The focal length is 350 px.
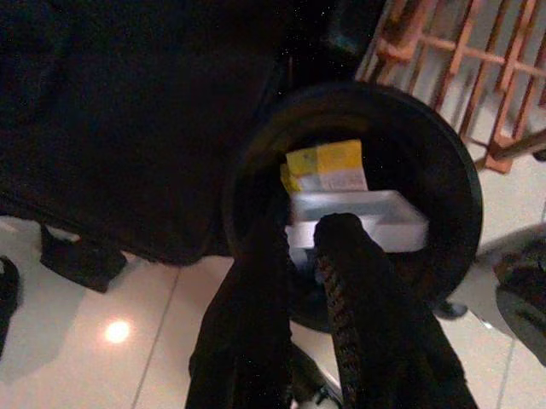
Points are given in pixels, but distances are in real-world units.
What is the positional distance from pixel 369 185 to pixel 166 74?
291 millimetres

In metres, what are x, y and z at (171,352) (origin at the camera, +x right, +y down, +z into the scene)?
(-0.168, 0.247, 0.566)

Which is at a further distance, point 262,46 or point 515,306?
point 262,46

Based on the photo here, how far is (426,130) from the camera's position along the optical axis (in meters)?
0.360

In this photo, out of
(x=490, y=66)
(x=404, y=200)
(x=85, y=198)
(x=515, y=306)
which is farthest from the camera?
(x=490, y=66)

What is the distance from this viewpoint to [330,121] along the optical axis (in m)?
0.408

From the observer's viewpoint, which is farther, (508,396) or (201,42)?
(508,396)

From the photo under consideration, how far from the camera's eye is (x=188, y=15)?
1.156 ft

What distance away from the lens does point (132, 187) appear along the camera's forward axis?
343mm

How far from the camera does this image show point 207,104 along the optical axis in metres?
0.349

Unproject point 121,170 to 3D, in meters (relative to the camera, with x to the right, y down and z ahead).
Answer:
(-0.151, -0.031, 0.343)

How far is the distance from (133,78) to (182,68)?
0.163ft

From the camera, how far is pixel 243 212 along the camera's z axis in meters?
0.371

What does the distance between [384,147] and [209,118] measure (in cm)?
22.3

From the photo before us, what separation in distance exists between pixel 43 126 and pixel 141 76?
10.9 cm

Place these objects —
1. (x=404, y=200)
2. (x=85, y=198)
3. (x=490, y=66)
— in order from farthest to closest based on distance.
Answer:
(x=490, y=66) → (x=404, y=200) → (x=85, y=198)

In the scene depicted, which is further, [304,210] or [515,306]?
[304,210]

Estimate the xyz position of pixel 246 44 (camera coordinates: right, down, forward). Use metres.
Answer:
(-0.029, -0.161, 0.352)

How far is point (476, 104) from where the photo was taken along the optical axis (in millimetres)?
521

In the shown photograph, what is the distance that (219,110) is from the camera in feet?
1.149

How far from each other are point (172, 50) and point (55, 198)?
0.615 feet

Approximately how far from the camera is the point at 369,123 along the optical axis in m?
0.406
